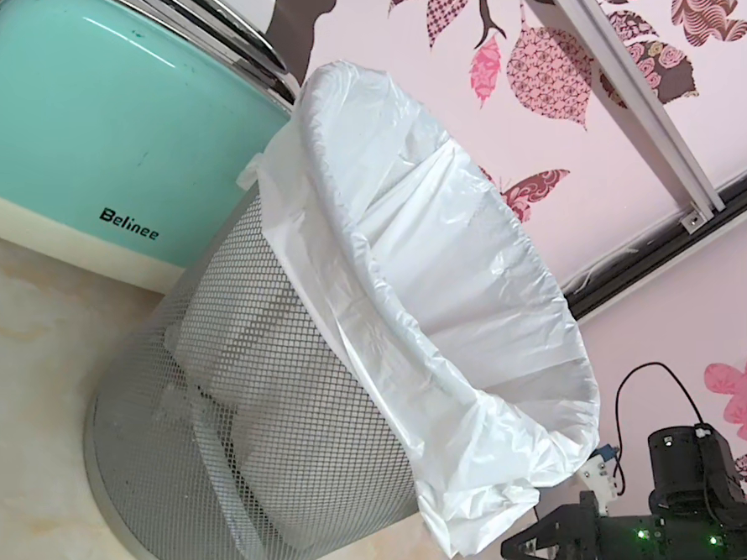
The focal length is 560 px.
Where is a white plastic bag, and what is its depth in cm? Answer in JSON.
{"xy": [427, 289], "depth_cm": 47.5}
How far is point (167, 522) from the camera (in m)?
0.392
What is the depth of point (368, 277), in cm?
24.0
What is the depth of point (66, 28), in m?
0.338
